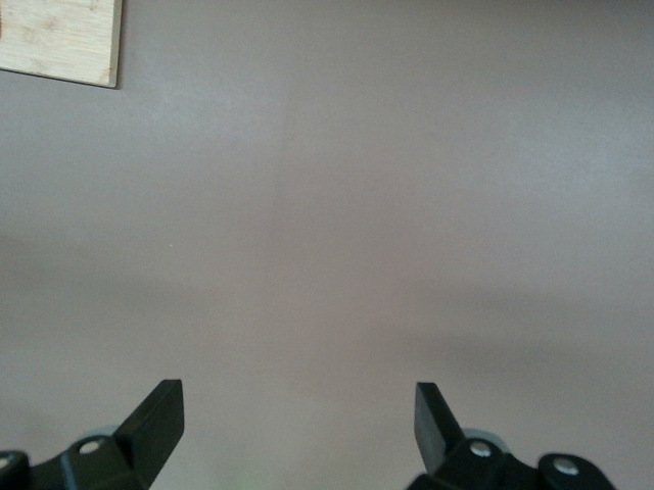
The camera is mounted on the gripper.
From the lens, pixel (x=368, y=233) is about 546 mm away.
Pixel (x=161, y=412) is at a depth of 130 mm.
The actual distance between pixel (x=161, y=412) and pixel (x=244, y=53) is close to 495 mm.
The real-world distance between pixel (x=585, y=413) and pixel (x=368, y=233) is approximately 415 mm.
Pixel (x=340, y=319) is at a depth of 570 mm.
The camera depth at pixel (x=617, y=143) is 506 mm.
Along the camera's viewing axis, pixel (x=244, y=53) is 514 mm out.
